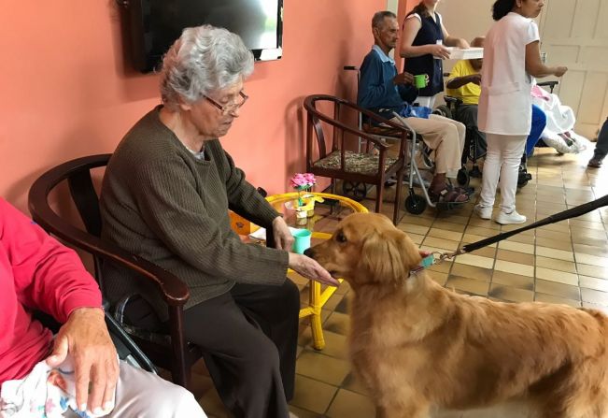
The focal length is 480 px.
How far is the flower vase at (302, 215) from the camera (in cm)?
220.9
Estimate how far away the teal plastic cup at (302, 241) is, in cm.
182.4
